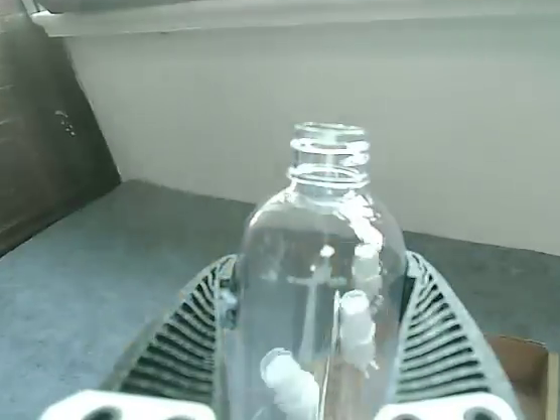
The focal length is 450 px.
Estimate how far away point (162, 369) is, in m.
0.084
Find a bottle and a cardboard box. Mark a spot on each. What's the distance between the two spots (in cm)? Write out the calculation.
Bottle: pixel (318, 278), depth ≈ 11.2 cm
Cardboard box: pixel (531, 367), depth ≈ 32.9 cm
Difference in the image plane ≈ 18.4 cm
Depth difference = 32.9 − 11.2 = 21.7 cm
Distance = √(difference in the image plane² + depth difference²) = √(18.4² + 21.7²) = 28.5 cm
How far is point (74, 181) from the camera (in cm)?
70.8
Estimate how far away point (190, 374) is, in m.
0.086
